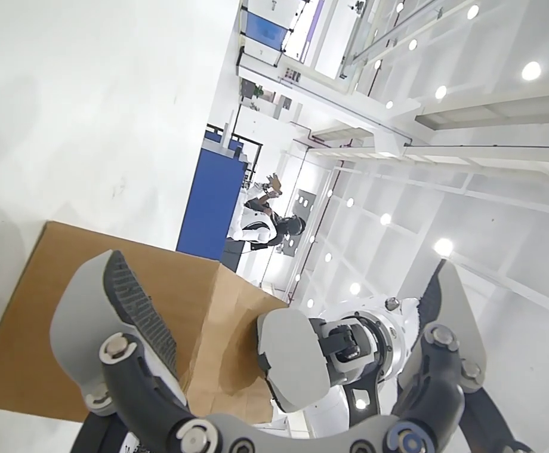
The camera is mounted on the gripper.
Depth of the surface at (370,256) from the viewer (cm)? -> Around 851.1 cm
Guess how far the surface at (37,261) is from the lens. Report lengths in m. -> Around 0.133 m
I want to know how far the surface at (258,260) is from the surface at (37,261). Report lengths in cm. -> Around 988.9 cm
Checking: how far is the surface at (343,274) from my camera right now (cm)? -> Around 890.1 cm
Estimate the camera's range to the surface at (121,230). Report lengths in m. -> Around 0.253 m
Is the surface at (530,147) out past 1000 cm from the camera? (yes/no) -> No
